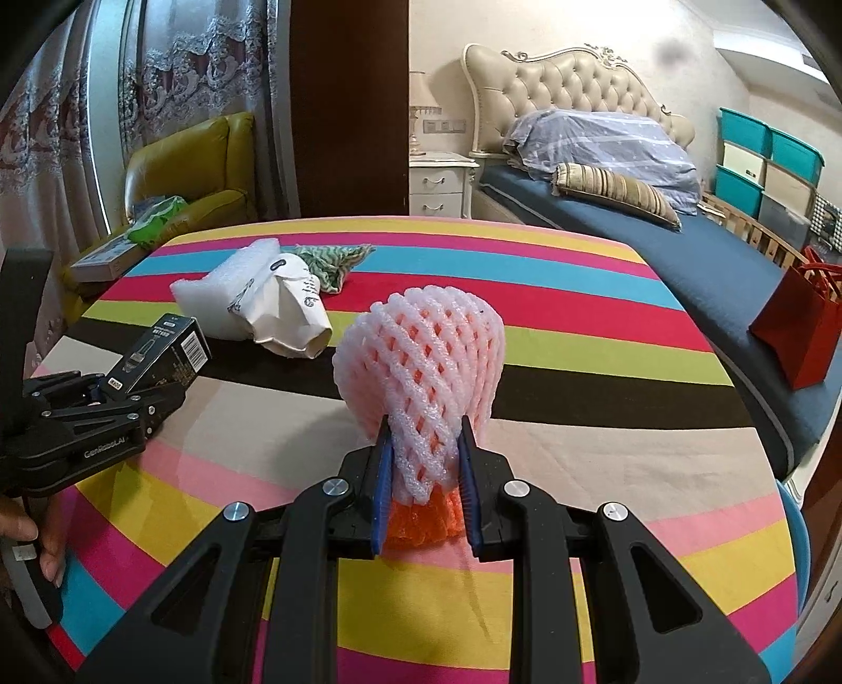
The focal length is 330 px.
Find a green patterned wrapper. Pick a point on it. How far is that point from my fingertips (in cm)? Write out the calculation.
Where the fingertips would meet: at (427, 438), depth ≈ 12.9 cm
Green patterned wrapper: at (337, 263), depth ≈ 25.8 cm
Ahead = object depth - fingertip depth = 25.8 - 12.9 = 12.9 cm
Right of the fingertips ≈ -7.4 cm
Down from the fingertips ≈ -10.8 cm
Straight-line distance = √(ahead² + right² + down²) = √(12.9² + (-7.4)² + (-10.8)²) = 18.4 cm
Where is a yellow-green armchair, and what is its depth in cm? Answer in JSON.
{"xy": [200, 174], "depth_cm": 108.8}
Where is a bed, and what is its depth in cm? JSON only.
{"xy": [657, 247], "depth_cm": 75.7}
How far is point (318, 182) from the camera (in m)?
0.664
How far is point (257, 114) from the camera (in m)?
1.191
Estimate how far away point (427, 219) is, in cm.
41.3
